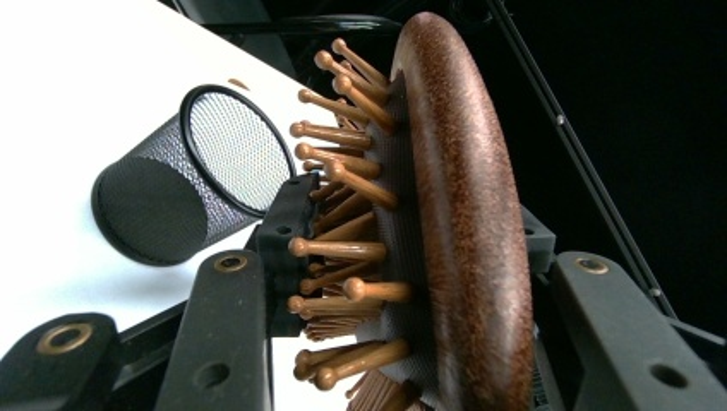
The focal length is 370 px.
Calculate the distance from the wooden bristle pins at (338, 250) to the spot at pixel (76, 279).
I'd say 20.7 cm.

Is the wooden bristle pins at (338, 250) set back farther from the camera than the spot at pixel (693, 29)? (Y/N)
N

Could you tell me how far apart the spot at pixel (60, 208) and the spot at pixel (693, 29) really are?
They're about 136.9 cm apart.

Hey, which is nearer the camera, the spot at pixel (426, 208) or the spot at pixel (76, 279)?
I'd say the spot at pixel (426, 208).

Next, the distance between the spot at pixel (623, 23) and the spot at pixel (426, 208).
Roughly 134.4 cm.

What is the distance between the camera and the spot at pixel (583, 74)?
Roughly 111.4 cm from the viewpoint.

